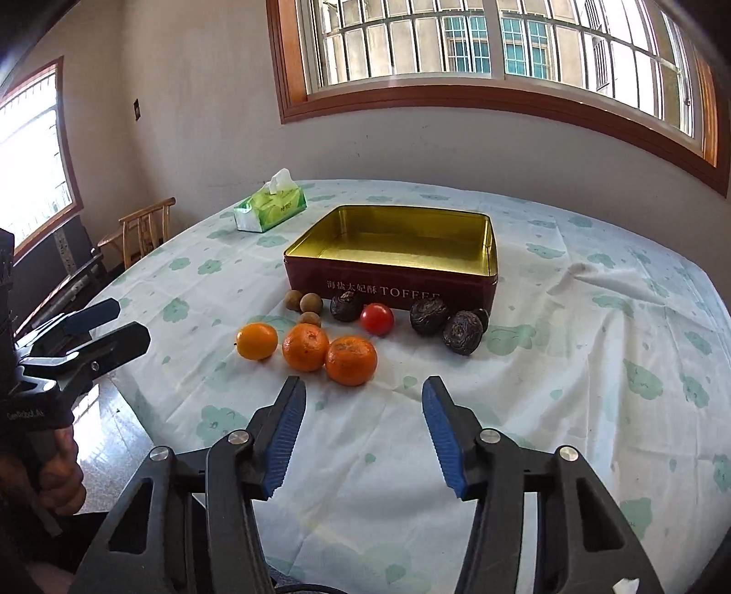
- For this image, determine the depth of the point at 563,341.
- 23.1 cm
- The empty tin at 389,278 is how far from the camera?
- 27.9 cm
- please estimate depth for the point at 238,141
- 104.2 cm
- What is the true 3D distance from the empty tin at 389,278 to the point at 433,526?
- 22.1 cm
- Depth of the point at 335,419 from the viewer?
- 20.2 cm
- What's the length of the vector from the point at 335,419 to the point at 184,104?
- 185.0 cm
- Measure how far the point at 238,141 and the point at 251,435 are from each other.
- 138.9 cm
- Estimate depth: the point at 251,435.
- 7.6 cm
